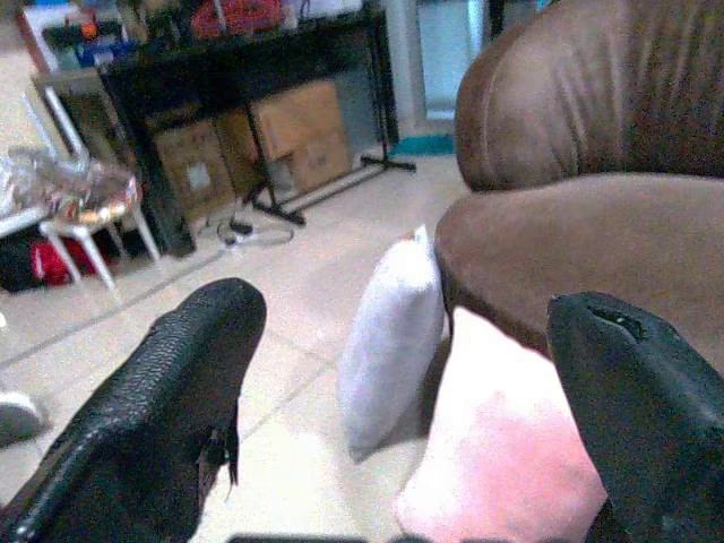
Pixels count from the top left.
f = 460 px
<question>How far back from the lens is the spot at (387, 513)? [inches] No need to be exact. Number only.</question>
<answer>32</answer>
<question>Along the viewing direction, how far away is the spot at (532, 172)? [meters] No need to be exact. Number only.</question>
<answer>0.91</answer>
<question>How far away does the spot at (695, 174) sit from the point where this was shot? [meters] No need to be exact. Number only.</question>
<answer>0.85</answer>
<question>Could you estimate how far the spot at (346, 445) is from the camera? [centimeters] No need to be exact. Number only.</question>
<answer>95</answer>
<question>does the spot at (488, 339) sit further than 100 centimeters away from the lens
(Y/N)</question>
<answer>N</answer>
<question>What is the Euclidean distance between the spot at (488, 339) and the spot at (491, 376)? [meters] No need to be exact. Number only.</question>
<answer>0.06</answer>
